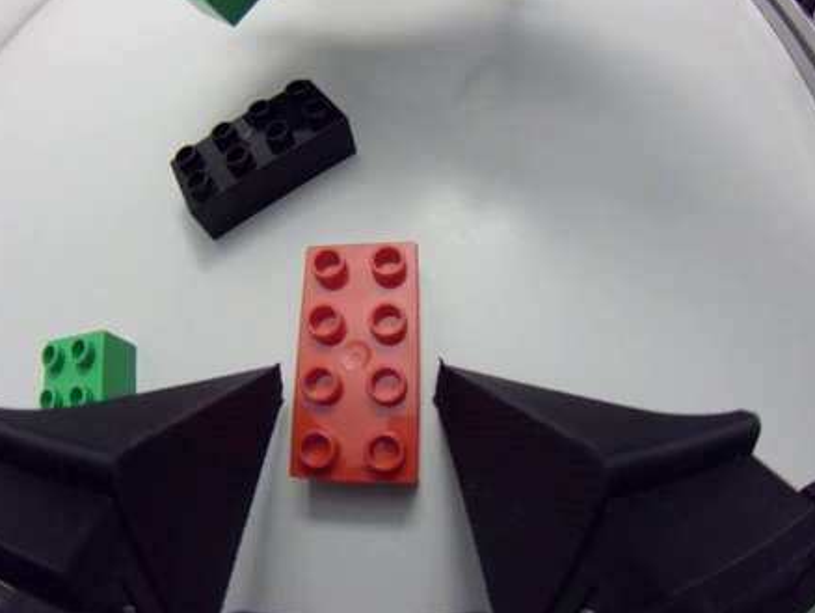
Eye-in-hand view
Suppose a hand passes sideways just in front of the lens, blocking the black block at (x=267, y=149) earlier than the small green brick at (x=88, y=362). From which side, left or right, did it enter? right
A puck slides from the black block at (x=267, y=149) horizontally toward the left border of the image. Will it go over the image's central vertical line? no
